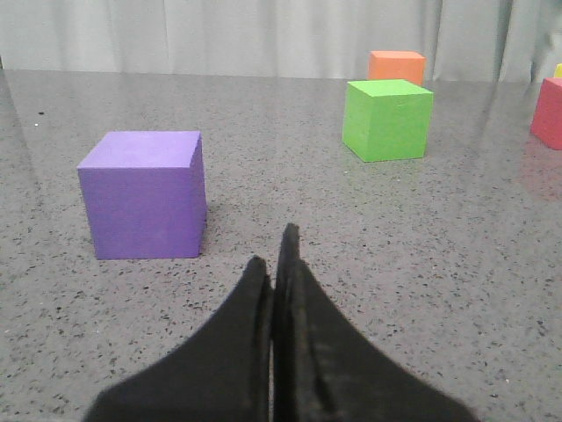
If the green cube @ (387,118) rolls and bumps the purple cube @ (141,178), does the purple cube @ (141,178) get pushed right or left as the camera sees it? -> Left.
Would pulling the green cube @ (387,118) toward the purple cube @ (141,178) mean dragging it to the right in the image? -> No.
